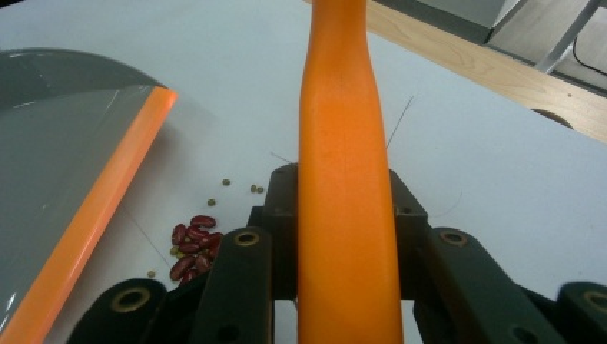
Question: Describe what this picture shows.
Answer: A black gripper holds an orange handle-like object over a pale tabletop, with a pile of dark red beans, a few small green ones and part of a dustpan-like object to the left.

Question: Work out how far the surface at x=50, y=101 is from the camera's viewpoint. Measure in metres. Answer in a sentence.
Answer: The image puts the surface at x=50, y=101 at a depth of 0.255m.

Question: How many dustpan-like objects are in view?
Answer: There is one.

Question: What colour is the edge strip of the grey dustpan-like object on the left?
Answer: The edge strip is orange.

